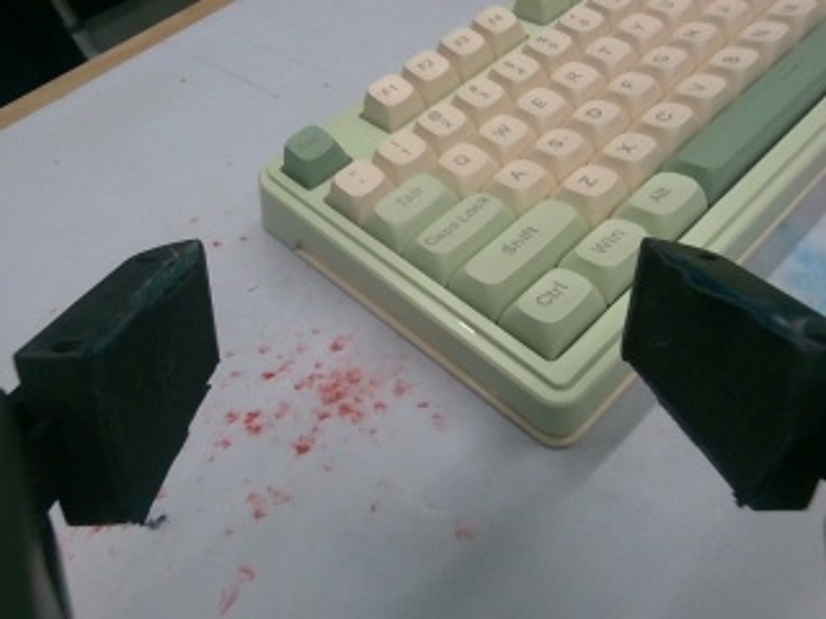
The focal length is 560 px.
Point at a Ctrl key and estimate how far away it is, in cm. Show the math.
Pixel: (558, 308)
Edges: (524, 341), (586, 279)
Apparent size = √((586 − 524)² + (341 − 279)²) = 88 px
True size ≈ 2.2 cm
Depth = focal length × true size / apparent size = 560 × 2.2 / 88 = 14.0 cm
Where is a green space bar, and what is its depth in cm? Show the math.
Pixel: (744, 132)
Edges: (772, 69), (809, 108)
Apparent size = √((809 − 772)² + (108 − 69)²) = 54 px
True size ≈ 1.7 cm
Depth = focal length × true size / apparent size = 560 × 1.7 / 54 = 17.6 cm
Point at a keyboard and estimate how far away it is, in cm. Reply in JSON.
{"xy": [594, 125], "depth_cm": 17.8}
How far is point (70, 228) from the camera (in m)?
0.264
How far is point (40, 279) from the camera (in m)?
0.242
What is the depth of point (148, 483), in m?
0.079
